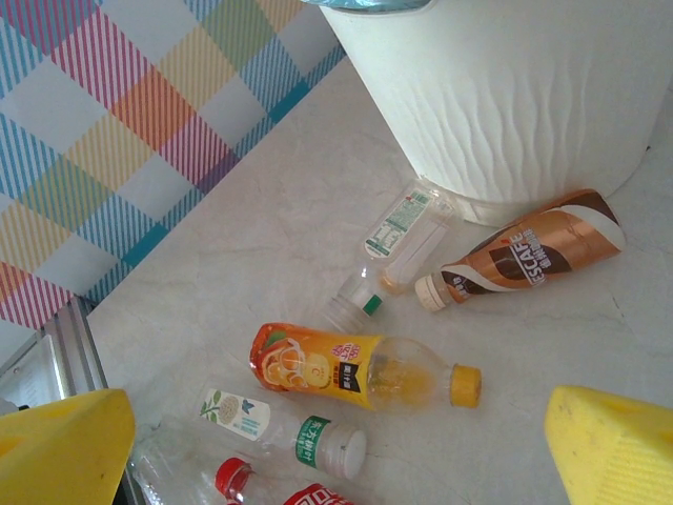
1. Give me the direct distance from the brown coffee bottle @ (526, 258) to the spot at pixel (368, 204). Answer in millimetres.
208
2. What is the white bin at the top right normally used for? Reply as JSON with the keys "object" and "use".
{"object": "white bin", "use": "holding rubbish"}
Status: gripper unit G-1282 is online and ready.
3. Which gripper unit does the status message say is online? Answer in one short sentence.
The status message says gripper unit G-1282 is online.
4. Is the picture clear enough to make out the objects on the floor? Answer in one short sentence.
Yes, the picture is a little soft but the objects are easy to make out.
5. Out of the spot at pixel (410, 87) and the brown coffee bottle @ (526, 258), which one is the farther away?
brown coffee bottle @ (526, 258)
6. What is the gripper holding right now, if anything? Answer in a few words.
Nothing, it is empty.
7. What is the depth value of the orange juice bottle @ (358, 374)? Answer in millimetres.
327
8. is the small green-labelled bottle @ (279, 426) more distant from the lens than the spot at pixel (370, 164)
No
